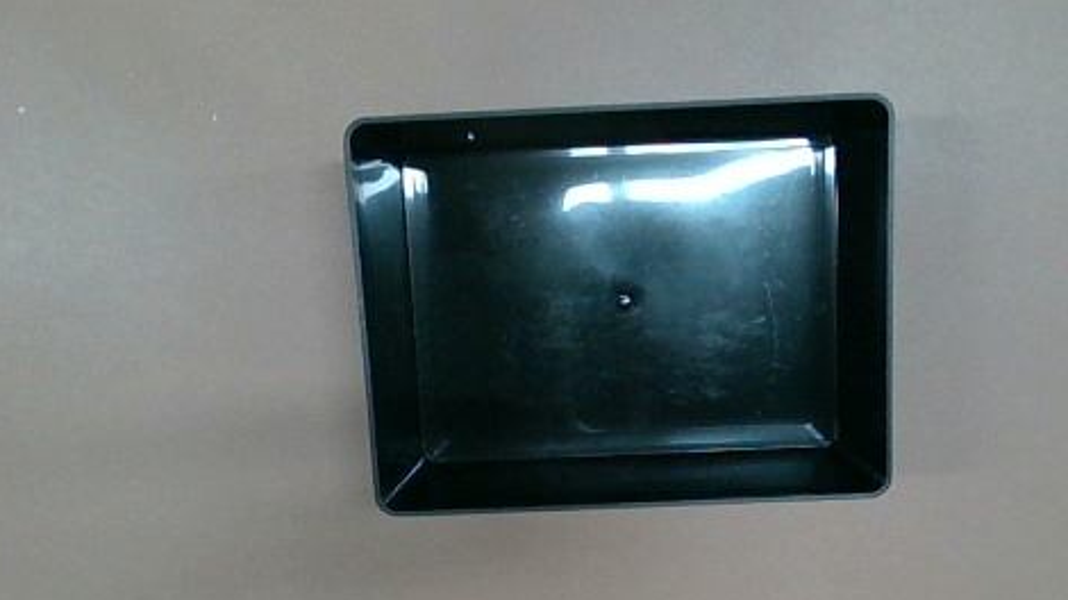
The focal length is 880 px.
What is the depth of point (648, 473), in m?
0.600
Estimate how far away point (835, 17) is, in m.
0.593
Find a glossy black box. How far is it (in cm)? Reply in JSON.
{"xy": [626, 303], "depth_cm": 62.9}
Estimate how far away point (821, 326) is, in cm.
62.8
